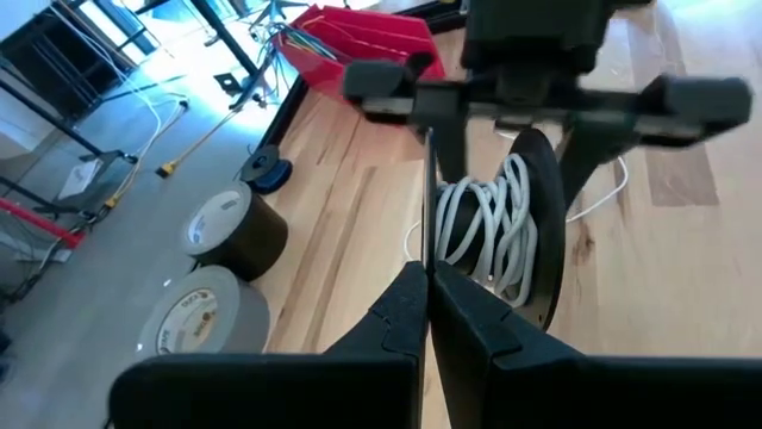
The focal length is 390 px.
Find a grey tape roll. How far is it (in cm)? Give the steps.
Pixel: (194, 333)
Edges: (152, 313), (267, 307)
Apparent size = √((267 − 152)² + (313 − 307)²) = 115 px
True size ≈ 13.6 cm
Depth = focal length × true size / apparent size = 390 × 13.6 / 115 = 46.1 cm
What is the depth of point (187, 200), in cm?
235.4
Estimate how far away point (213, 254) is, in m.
0.435
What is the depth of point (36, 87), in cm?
332.5
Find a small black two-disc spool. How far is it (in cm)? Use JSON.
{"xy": [532, 147], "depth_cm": 13.6}
